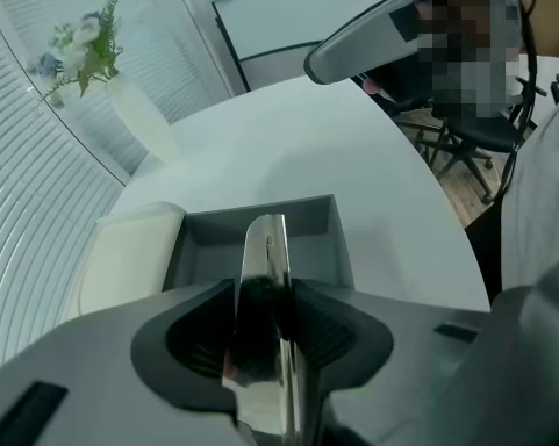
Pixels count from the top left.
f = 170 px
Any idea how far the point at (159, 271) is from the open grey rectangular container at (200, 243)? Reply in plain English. The distance is about 7 centimeters.
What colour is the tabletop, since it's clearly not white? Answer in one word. White
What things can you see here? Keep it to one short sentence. I can see a gripper, a shiny object, a grey box, a white table, a vase of flowers, blinds and black chairs.
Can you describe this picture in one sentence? A gripper holds a shiny metallic object above an open grey box on a white table, with a vase of flowers, window blinds and office chairs around it.
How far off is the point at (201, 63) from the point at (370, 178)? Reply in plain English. About 118 centimeters apart.
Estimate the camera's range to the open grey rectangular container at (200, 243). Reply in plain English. Around 17 centimeters.
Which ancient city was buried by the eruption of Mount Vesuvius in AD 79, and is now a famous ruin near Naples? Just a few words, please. Pompeii, in Italy
